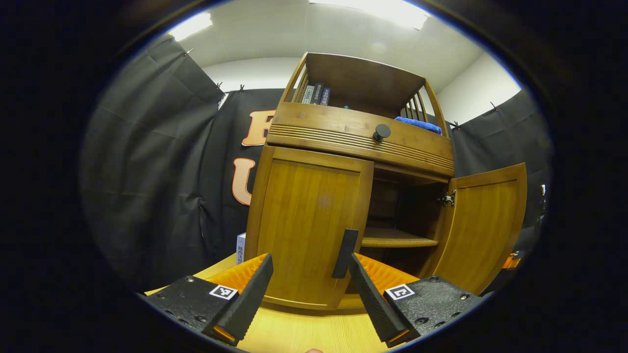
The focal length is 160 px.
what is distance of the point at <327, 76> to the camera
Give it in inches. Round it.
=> Maybe 25 in.
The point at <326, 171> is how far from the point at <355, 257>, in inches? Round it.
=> Somewhere around 10 in.
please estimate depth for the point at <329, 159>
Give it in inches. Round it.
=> That's 14 in.
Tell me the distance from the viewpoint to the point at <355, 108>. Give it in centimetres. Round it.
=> Looks like 81 cm.
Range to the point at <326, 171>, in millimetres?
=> Depth: 354 mm.
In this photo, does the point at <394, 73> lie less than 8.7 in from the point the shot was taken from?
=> no
